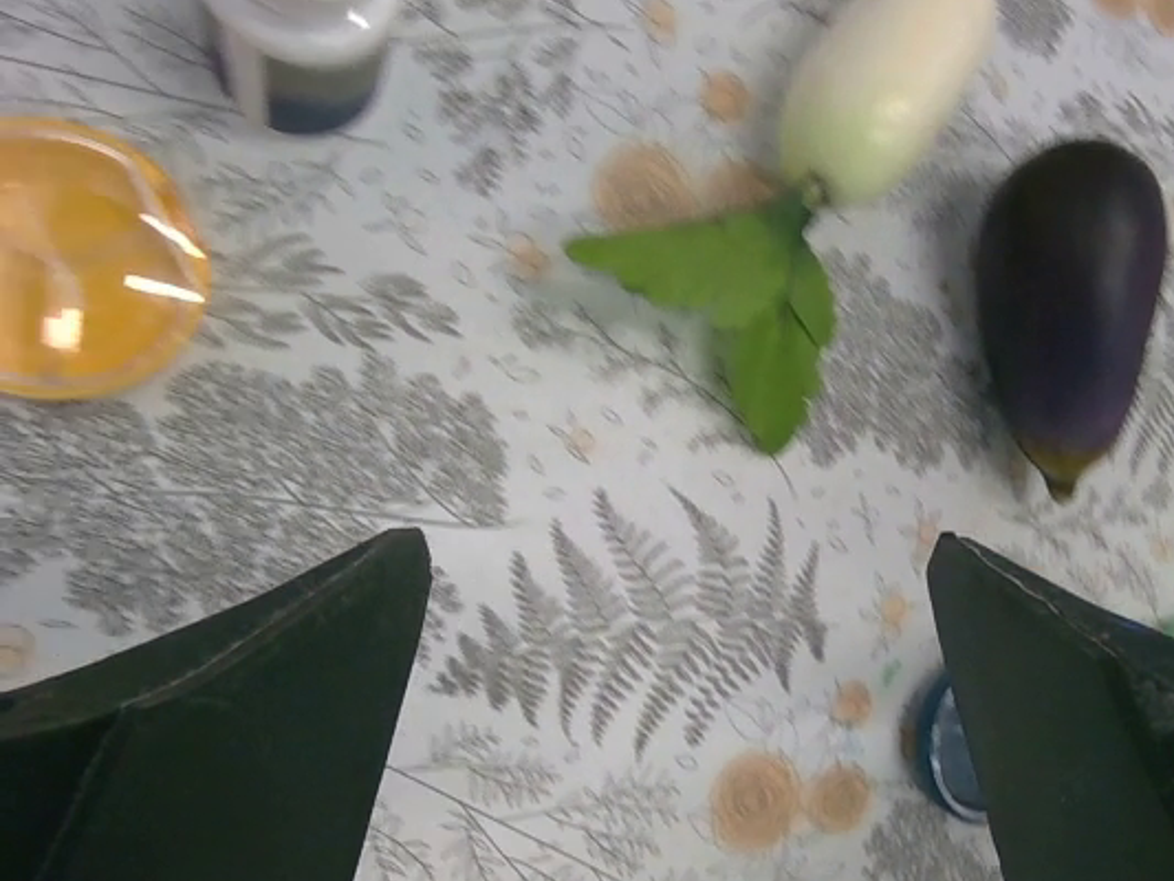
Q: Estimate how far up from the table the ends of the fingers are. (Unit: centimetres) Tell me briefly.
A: The tips are 16.2 cm up.
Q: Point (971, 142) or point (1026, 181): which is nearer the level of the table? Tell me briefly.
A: Point (971, 142) is lower.
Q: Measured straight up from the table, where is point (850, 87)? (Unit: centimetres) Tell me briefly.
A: It's 4.6 cm up.
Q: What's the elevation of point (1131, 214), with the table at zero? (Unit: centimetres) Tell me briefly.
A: Its height is 7.1 cm.
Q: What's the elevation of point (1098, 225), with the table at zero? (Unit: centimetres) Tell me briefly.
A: Its height is 6.7 cm.
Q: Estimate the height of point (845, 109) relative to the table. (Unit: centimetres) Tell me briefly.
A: It's 4.5 cm up.
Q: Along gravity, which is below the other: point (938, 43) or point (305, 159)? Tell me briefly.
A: Point (305, 159) is lower.
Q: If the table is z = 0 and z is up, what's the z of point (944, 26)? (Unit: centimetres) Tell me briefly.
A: Its height is 5.3 cm.
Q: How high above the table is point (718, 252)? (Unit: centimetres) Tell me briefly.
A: Its height is 3.5 cm.
